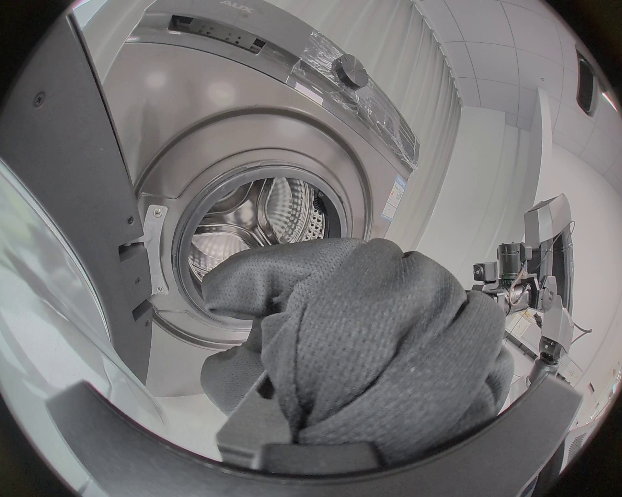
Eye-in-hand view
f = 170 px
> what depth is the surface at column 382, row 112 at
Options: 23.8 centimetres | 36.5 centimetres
23.8 centimetres
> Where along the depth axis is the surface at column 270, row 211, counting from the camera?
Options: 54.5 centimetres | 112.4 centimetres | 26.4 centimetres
54.5 centimetres
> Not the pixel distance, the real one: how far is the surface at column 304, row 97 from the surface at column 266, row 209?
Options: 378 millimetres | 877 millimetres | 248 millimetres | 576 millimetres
378 millimetres
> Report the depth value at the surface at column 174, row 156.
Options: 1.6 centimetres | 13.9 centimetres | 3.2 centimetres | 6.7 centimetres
13.9 centimetres
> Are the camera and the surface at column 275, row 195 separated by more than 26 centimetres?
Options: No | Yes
Yes
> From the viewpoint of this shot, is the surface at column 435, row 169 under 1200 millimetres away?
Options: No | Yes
No
